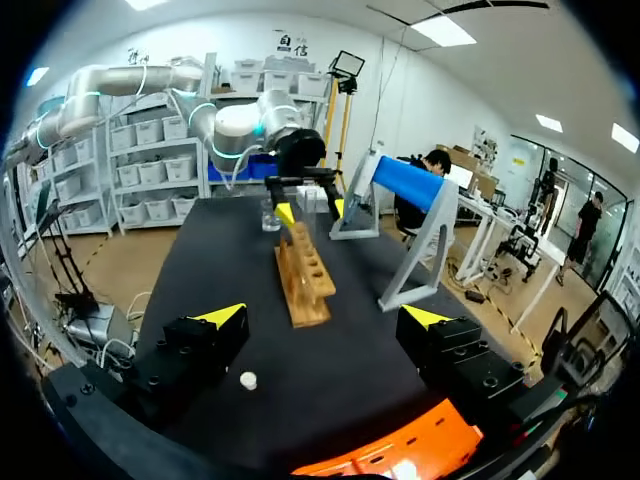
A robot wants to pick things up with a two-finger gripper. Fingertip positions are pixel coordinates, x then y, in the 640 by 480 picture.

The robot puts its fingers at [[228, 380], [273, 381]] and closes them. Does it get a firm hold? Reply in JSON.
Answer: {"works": true}

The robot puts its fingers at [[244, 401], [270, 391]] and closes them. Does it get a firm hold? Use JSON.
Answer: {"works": false, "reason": "slips"}

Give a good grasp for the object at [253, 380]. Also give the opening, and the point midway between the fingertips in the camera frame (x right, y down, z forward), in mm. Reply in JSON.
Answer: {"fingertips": [[236, 388], [264, 378]], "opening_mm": 45, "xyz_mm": [-103, 212, 228]}

